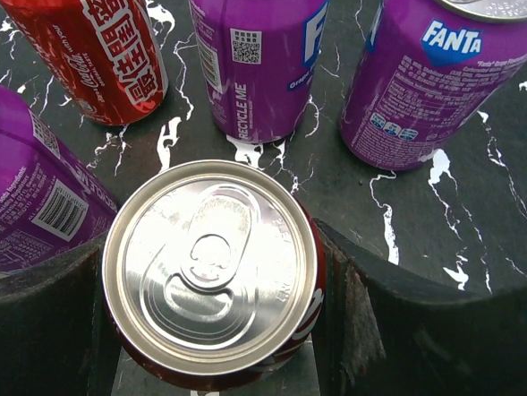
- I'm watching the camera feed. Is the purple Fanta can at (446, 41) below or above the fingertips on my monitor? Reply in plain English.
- The purple Fanta can at (446, 41) appears above the fingertips in the picture.
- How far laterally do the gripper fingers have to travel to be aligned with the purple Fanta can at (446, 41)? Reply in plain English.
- That's 9 centimetres to the right.
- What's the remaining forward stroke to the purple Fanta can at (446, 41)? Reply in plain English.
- 4 centimetres or so.
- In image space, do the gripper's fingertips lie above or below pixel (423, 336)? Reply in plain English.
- In the picture, the gripper's fingertips are above pixel (423, 336).
